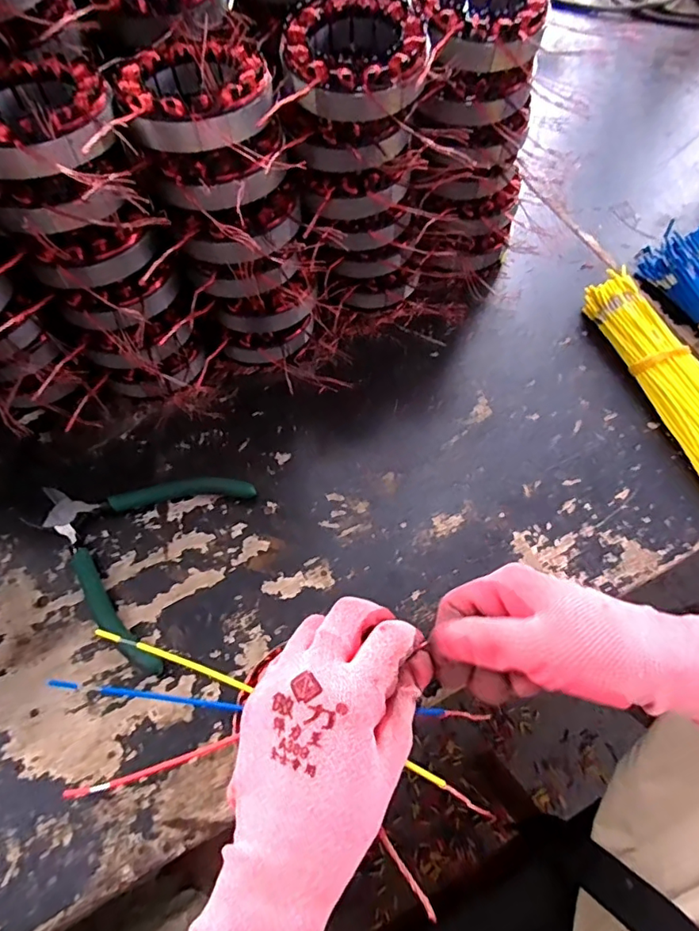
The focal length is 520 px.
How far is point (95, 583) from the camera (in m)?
0.34
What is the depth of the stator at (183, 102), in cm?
29.7
